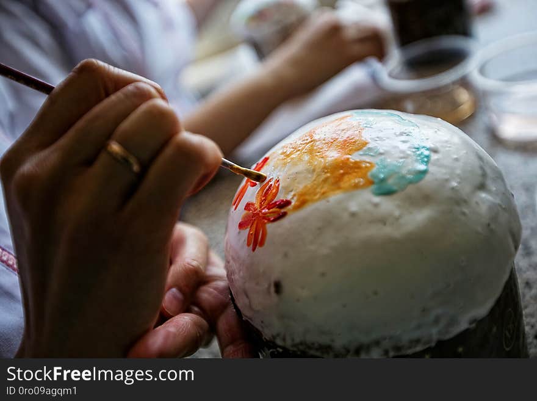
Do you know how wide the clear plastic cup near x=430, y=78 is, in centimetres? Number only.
7.1
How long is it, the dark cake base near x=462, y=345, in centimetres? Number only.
10.7
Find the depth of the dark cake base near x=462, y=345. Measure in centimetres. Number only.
32.0
